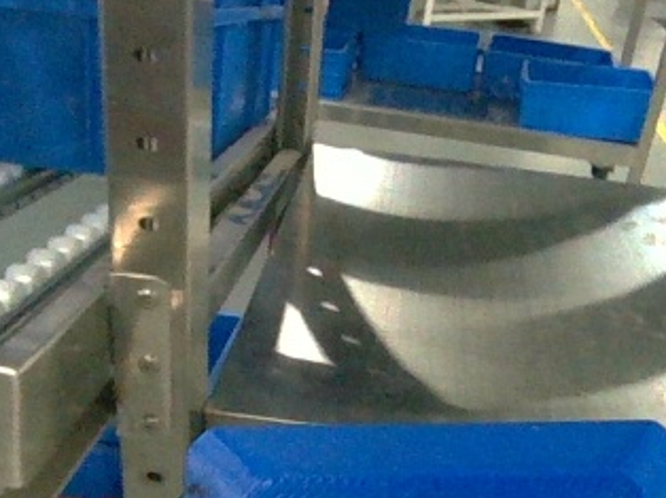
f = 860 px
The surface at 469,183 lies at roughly 43.1 inches from the camera.
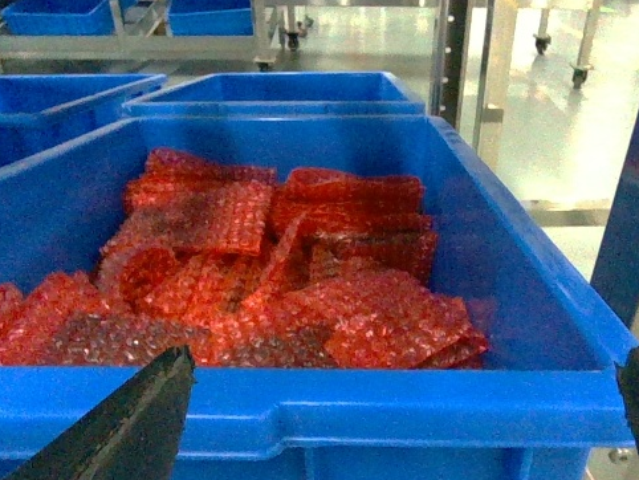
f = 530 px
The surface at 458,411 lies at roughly 5.8 inches from the camera.
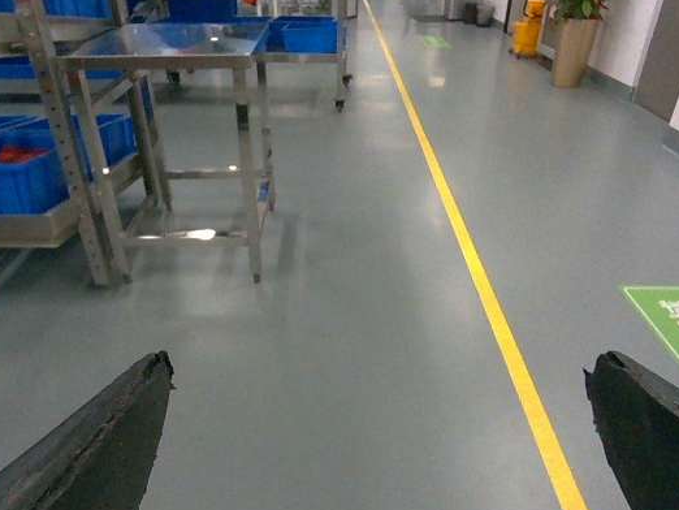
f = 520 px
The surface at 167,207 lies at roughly 91.6 inches from the camera.
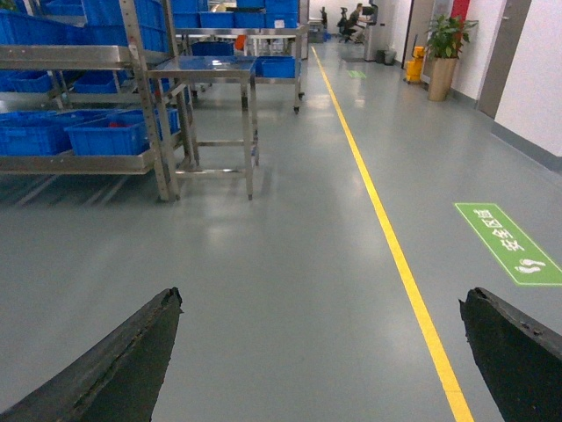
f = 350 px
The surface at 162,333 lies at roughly 3.4 inches from the camera.
